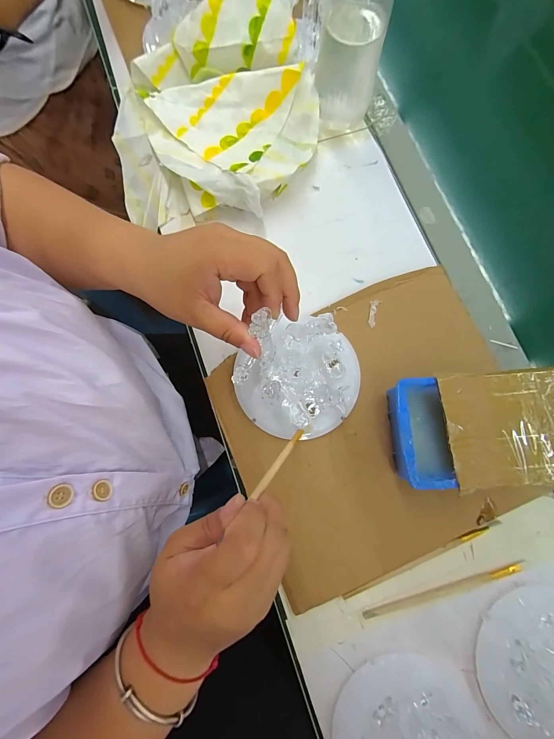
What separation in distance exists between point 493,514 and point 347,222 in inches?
13.81

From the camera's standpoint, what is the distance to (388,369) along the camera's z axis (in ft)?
1.132

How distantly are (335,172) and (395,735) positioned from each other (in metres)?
0.552

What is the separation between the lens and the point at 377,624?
0.962ft

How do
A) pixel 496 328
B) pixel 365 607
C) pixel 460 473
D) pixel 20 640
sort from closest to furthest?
pixel 20 640, pixel 460 473, pixel 365 607, pixel 496 328

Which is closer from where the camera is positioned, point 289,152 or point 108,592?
point 108,592

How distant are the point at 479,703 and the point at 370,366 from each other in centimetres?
31.7

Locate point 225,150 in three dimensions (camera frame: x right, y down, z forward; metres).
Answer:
(-0.060, -0.254, 0.363)

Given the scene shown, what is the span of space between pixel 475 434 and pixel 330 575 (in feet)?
0.613

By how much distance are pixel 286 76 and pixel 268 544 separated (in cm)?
47.6

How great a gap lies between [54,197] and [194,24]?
283 millimetres

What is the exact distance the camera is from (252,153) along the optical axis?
0.351 m

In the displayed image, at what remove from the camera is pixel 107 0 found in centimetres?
44.9

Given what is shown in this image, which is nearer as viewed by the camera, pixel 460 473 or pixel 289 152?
pixel 460 473

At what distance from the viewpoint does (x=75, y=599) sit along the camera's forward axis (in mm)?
176

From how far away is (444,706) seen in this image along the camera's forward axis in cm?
26.6

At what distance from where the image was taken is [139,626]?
0.694 feet

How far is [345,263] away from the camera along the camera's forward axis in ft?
1.207

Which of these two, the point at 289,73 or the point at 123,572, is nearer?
the point at 123,572

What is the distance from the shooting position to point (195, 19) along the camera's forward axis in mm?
362

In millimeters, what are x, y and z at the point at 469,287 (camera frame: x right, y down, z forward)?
(224, -95, 366)

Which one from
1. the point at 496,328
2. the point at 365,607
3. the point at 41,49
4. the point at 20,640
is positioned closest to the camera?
the point at 20,640

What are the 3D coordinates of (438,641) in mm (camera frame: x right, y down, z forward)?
(150, 252, 291)
